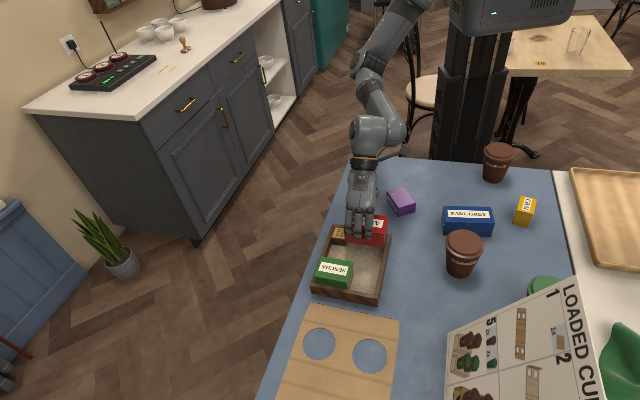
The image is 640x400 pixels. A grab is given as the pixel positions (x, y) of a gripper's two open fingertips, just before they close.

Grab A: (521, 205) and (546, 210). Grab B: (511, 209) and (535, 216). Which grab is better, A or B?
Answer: B

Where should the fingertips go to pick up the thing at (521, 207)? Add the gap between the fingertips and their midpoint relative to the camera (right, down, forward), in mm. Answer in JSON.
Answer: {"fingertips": [[511, 209], [536, 215]], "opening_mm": 58, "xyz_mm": [534, 33, 941]}

